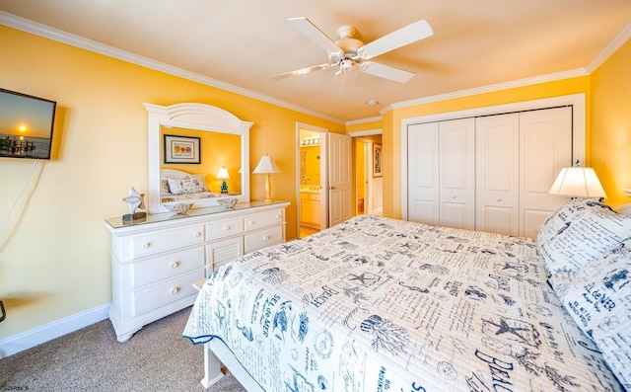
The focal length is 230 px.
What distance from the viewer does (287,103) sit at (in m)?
3.60

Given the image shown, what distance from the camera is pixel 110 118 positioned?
2.05m

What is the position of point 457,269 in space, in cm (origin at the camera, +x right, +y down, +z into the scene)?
(83, 42, 135)

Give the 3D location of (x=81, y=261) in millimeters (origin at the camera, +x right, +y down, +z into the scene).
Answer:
(-1953, 543, 1937)

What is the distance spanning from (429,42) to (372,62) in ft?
2.00

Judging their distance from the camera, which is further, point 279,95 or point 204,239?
point 279,95

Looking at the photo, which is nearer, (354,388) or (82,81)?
(354,388)

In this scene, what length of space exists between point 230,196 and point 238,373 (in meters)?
2.00

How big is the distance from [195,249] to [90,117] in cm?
141

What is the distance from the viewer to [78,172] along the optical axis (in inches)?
75.0

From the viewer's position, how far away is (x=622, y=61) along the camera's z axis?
1917 mm

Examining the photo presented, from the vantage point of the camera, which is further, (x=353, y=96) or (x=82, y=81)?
(x=353, y=96)

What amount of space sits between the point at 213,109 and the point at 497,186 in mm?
3721

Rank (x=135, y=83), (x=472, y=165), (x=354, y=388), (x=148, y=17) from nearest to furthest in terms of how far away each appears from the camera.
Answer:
(x=354, y=388) → (x=148, y=17) → (x=135, y=83) → (x=472, y=165)

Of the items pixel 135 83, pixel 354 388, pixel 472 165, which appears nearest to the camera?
pixel 354 388

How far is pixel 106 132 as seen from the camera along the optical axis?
2.03 m

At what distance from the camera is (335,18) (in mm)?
1667

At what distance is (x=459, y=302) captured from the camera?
101 centimetres

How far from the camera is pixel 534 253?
5.11 feet

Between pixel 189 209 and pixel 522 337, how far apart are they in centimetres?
273

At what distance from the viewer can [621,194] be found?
1.95m

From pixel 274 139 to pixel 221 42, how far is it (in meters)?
1.62

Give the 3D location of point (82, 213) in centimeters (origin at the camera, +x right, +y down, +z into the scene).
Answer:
(-194, 15, 193)
